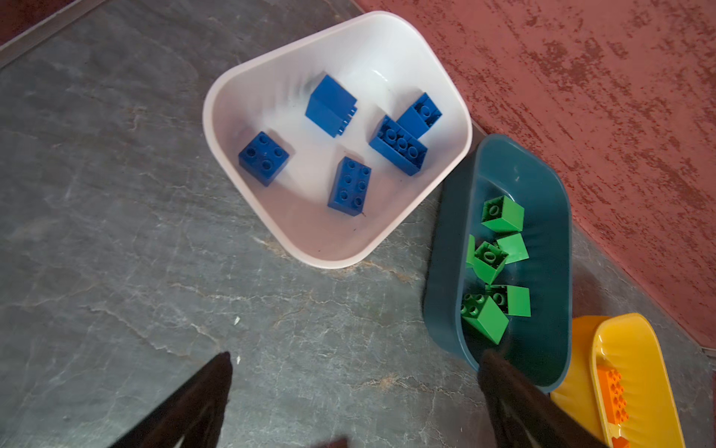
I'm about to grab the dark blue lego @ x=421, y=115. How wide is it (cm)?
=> roughly 4.3 centimetres
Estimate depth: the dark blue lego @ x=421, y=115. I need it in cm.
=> Roughly 28.2 centimetres from the viewpoint.
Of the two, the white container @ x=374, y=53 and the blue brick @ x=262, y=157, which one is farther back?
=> the white container
